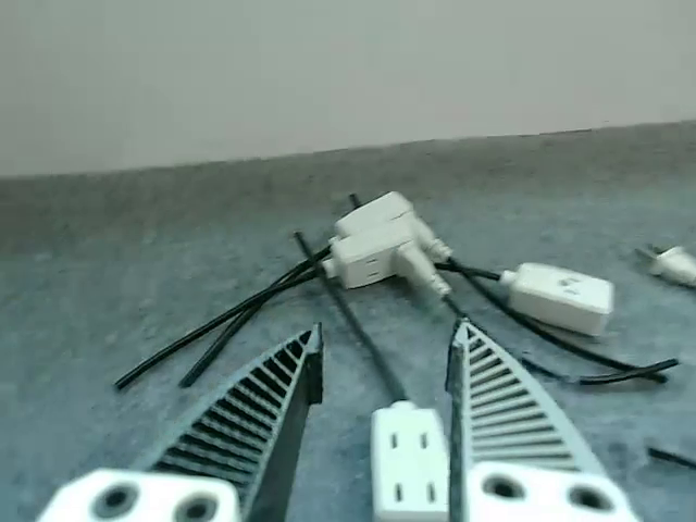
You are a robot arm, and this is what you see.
(1) The point at (249, 410) and the point at (112, 221): which of them is farther from the lens?
Solution: the point at (112, 221)
(2) How far is the point at (524, 458) from the point at (669, 306)? Measure in cm.
Solution: 29 cm
(3) In terms of depth, which comes first from the camera: the point at (669, 306) or the point at (226, 157)?
Solution: the point at (669, 306)
